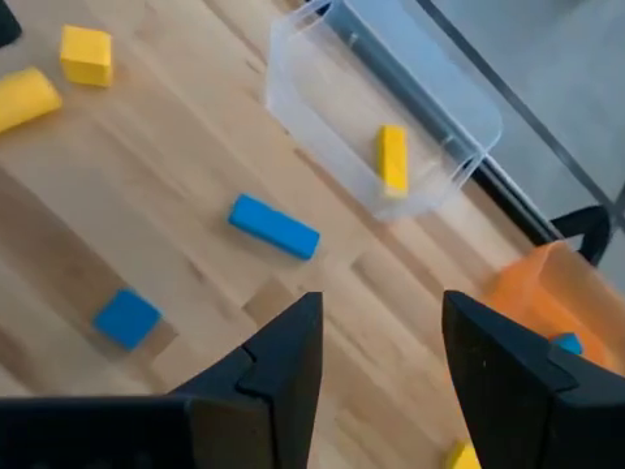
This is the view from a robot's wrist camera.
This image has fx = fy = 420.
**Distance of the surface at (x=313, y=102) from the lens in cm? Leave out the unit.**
42.0

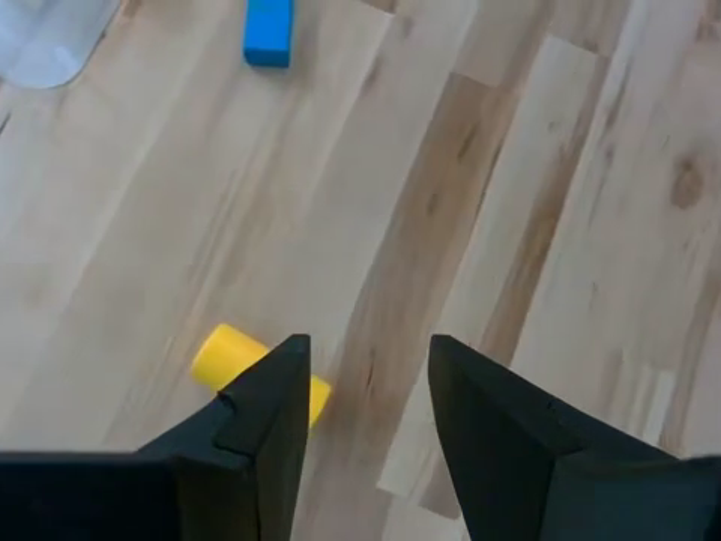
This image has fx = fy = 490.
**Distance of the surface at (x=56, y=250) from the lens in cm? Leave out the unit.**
24.2

